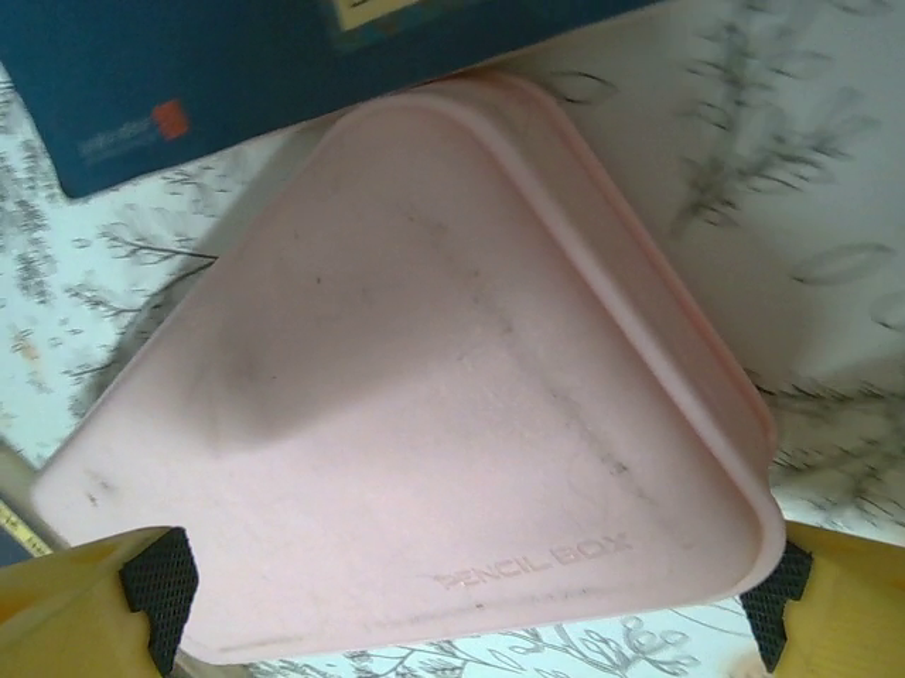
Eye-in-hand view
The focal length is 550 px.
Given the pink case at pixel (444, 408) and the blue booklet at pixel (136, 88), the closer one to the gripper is the pink case.
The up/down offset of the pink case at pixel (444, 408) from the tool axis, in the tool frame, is 2.4 cm up.
